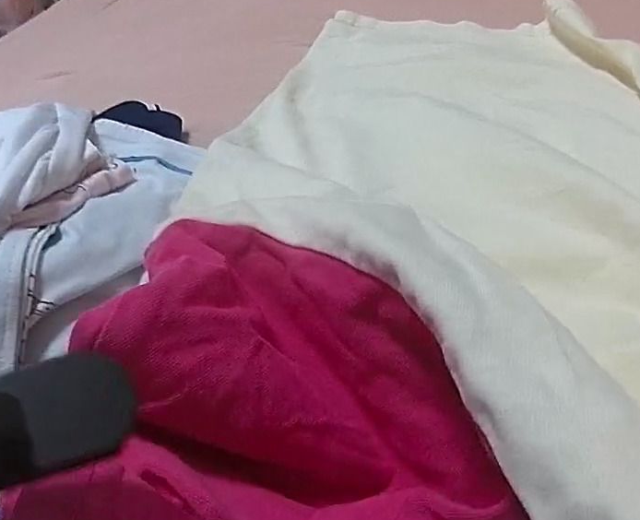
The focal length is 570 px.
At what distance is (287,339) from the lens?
0.425ft

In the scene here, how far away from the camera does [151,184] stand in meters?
0.279

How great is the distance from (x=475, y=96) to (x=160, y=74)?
31.4 centimetres

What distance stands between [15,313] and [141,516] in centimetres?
12.7

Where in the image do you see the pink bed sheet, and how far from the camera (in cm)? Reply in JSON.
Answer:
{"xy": [220, 16], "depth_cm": 63.8}

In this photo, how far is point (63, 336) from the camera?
0.206m

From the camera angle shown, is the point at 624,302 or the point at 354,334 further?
the point at 624,302

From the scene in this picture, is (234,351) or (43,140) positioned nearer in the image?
(234,351)

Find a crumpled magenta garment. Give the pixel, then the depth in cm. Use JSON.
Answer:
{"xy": [303, 411], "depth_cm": 12.3}

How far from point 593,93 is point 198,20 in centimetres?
48.1

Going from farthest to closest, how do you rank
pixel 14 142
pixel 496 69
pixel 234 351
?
pixel 496 69
pixel 14 142
pixel 234 351

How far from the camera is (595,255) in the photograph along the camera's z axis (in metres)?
0.213

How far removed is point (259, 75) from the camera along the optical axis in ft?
1.485

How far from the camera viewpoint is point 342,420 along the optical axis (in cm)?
12.5

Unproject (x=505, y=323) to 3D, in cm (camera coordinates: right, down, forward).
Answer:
(3.8, 1.2, 11.2)

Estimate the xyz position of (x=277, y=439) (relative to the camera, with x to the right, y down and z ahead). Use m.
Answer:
(-0.009, 0.040, 0.120)

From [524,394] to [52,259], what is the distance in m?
0.189

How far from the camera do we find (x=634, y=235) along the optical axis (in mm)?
212

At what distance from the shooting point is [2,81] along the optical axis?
0.722 m
